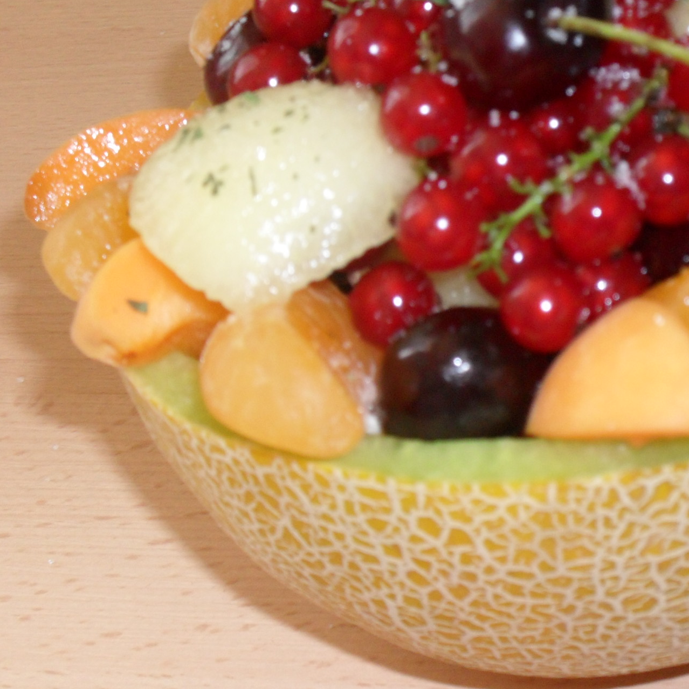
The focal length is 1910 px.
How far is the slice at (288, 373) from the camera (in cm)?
24.6
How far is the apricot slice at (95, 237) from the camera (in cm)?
27.5
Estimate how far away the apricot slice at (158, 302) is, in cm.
25.2
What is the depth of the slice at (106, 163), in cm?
28.0
